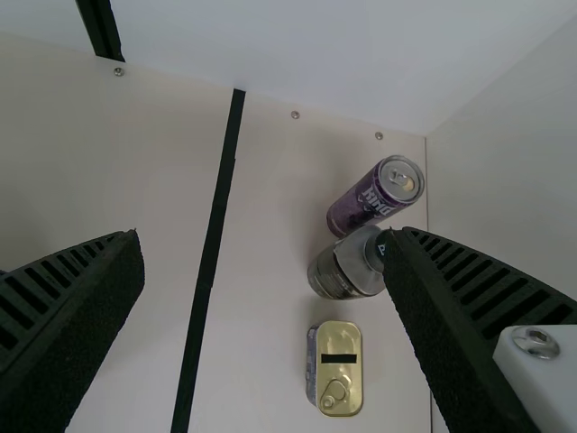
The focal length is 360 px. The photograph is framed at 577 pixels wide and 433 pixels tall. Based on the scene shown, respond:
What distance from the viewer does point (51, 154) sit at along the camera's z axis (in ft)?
1.425

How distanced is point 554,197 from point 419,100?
23.2 centimetres

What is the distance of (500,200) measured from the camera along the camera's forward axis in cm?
41.8

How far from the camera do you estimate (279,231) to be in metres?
0.478

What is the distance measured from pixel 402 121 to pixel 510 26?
19.3 cm

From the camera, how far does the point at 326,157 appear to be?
53.2 cm

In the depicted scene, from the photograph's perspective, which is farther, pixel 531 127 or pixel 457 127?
pixel 457 127

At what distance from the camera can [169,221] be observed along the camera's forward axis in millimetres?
445

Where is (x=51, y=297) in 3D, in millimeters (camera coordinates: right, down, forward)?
(-52, 18, 77)

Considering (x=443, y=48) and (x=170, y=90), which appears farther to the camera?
(x=170, y=90)

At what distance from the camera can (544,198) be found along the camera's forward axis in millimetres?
364

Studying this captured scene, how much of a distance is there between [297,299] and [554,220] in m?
0.295

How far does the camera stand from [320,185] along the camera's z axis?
0.515m

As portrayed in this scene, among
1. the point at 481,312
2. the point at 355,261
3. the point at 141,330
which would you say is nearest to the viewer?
the point at 481,312

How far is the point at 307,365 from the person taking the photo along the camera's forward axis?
424 millimetres

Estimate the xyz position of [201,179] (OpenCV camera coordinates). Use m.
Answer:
(-0.117, -0.048, 0.472)

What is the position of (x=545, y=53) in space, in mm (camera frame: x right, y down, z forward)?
(289, -183, 395)

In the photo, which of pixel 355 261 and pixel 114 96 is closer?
pixel 355 261

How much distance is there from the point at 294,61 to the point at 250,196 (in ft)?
0.618

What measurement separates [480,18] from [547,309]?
0.427 m

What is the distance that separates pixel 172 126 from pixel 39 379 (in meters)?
0.464

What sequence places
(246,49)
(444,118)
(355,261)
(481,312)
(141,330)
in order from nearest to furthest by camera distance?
1. (481,312)
2. (355,261)
3. (141,330)
4. (246,49)
5. (444,118)

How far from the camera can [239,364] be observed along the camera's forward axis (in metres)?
0.415
